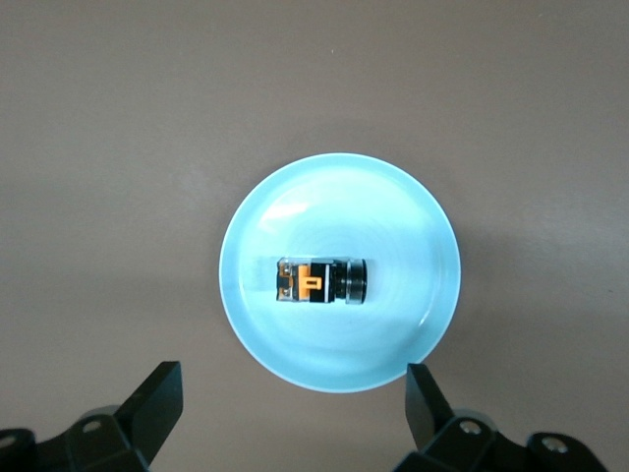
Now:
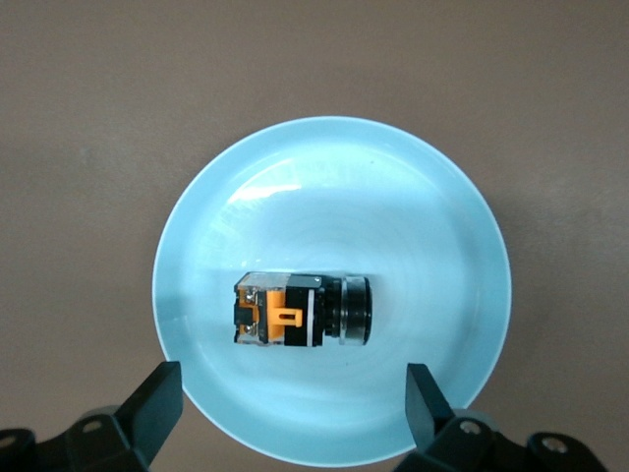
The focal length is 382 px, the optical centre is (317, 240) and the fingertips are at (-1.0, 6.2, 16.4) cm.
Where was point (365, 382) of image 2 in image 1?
[362, 334]
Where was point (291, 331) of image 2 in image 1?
[314, 293]
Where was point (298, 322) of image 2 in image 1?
[319, 286]
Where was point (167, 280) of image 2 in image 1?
[229, 262]
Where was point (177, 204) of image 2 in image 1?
[237, 210]
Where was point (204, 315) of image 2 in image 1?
[253, 286]
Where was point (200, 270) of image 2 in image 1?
[250, 256]
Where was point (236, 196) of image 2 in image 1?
[275, 205]
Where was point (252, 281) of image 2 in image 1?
[288, 260]
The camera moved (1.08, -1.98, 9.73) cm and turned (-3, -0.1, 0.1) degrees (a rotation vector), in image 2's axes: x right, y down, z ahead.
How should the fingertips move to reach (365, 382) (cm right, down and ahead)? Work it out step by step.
Match in image 1: (362, 334)
Lens distortion: small
With the camera's turn undone = (362, 334) rotated by (3, 0.1, -0.1) degrees = (362, 313)
Shift in y = 313 - 382 = -69 px
Pixels from centre = 313 - 240 = 73 px
Depth = (focal length · move down - pixels from centre · move ahead) / shift = (382 · (-1.98) - 73 · 9.73) / (-69) = (-756.36 - 710.29) / (-69) = -1466.65 / (-69) = 21.3 cm
Right of the camera = (x - centre x) · depth / focal length = (365 - 317) · 21.3 / 382 = 2.7 cm
Down from the camera = (y - centre y) · depth / focal length = (382 - 240) · 21.3 / 382 = 7.9 cm
Offset = (right, down, depth) - fingertips = (2.7, 7.9, 21.3) - (-1.0, 6.2, 16.4) = (3.7, 1.7, 4.9) cm
Between the fingers? no
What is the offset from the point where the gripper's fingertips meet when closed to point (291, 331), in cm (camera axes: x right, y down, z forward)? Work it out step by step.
Match in image 1: (314, 293)
Lens distortion: small
With the camera's turn undone = (314, 293) rotated by (3, 0.1, -0.1) degrees = (315, 273)
Shift in y = 273 - 331 = -58 px
Pixels from centre = 273 - 240 = 33 px
Depth = (focal length · move down - pixels from centre · move ahead) / shift = (382 · (-1.98) - 33 · 9.73) / (-58) = (-756.36 - 321.09) / (-58) = -1077.45 / (-58) = 18.6 cm
Right of the camera = (x - centre x) · depth / focal length = (291 - 317) · 18.6 / 382 = -1.3 cm
Down from the camera = (y - centre y) · depth / focal length = (331 - 240) · 18.6 / 382 = 4.4 cm
Offset = (right, down, depth) - fingertips = (-1.3, 4.4, 18.6) - (-1.0, 6.2, 16.4) = (-0.3, -1.8, 2.2) cm
Between the fingers? no
